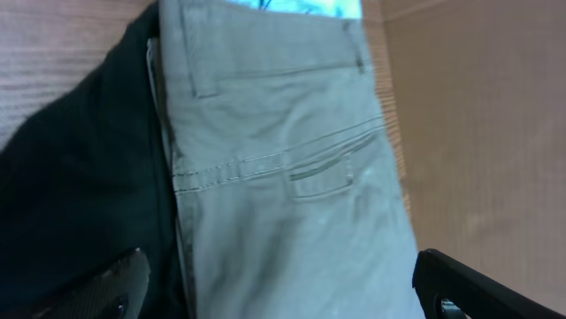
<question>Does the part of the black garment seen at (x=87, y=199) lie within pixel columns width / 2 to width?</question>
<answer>No</answer>
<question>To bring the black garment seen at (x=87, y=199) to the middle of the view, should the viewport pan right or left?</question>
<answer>Left</answer>
